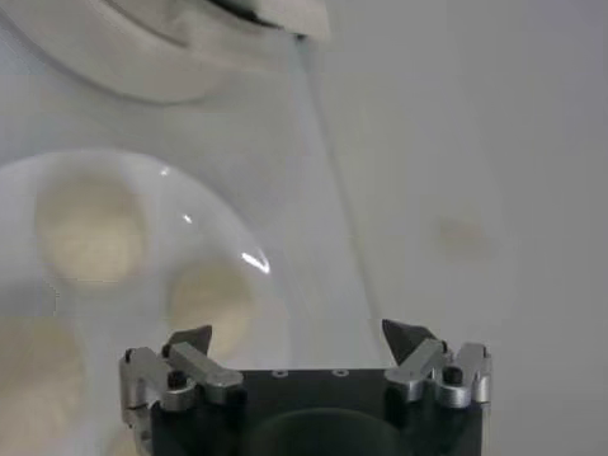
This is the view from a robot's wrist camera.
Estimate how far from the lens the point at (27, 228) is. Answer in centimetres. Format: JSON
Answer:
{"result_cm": 27.4}
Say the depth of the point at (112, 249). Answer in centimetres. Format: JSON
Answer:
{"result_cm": 32.0}
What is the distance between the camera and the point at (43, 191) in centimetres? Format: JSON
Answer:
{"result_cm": 28.2}
